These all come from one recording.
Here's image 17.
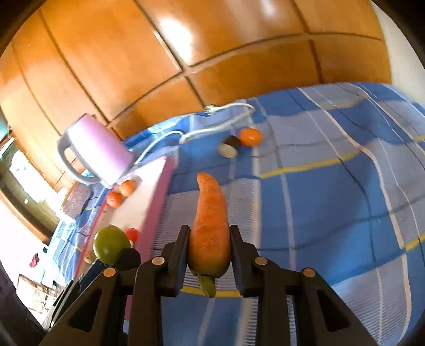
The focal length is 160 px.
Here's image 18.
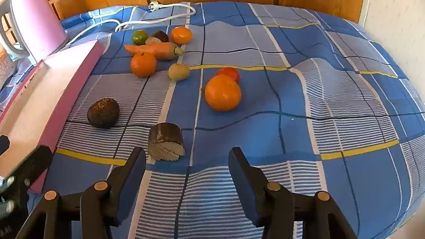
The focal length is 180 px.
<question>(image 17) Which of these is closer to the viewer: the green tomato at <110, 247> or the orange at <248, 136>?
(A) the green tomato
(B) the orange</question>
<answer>(A) the green tomato</answer>
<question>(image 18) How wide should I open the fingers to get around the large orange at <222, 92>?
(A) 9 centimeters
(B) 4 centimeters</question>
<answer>(B) 4 centimeters</answer>
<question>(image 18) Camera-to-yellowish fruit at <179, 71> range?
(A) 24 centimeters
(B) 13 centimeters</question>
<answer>(A) 24 centimeters</answer>
